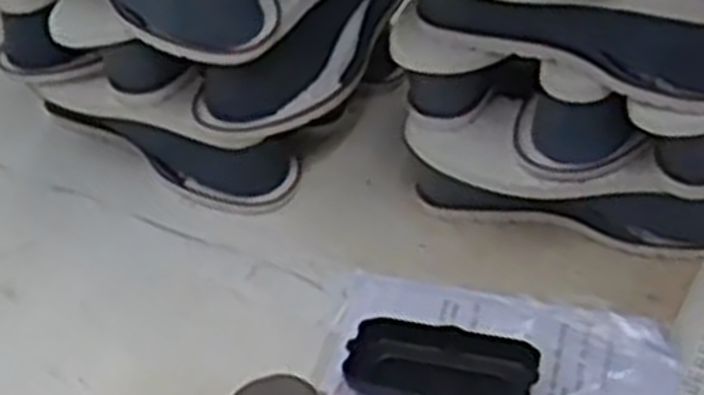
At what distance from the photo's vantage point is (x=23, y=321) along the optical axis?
72.8 cm

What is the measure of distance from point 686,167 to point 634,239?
80 mm

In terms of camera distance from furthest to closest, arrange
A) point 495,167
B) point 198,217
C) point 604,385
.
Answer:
point 198,217
point 495,167
point 604,385

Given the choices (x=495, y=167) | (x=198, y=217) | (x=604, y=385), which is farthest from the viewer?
(x=198, y=217)

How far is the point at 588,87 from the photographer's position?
662 millimetres

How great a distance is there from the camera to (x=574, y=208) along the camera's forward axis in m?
0.73

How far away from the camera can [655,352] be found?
65.0 cm

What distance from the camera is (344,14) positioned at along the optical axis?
2.563 feet

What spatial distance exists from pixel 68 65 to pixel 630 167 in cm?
40.6

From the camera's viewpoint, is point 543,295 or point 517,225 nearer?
point 543,295

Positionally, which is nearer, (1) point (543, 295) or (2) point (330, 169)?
(1) point (543, 295)

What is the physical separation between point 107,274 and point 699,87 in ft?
1.33

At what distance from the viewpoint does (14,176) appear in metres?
0.84

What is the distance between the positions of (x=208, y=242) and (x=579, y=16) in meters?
0.30

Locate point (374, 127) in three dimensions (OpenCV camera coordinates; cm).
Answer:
(1.8, -5.4, 85.5)

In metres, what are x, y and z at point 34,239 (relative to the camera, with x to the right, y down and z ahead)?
(-0.223, 0.030, 0.787)

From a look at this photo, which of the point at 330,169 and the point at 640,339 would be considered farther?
the point at 330,169

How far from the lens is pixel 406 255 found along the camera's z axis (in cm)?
74.5

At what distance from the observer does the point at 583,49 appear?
0.65 m

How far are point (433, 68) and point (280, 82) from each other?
108 millimetres

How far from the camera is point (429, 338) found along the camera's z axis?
0.66 m

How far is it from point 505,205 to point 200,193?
225 millimetres

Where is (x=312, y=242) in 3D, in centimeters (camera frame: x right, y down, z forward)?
(-2.7, 3.1, 76.4)
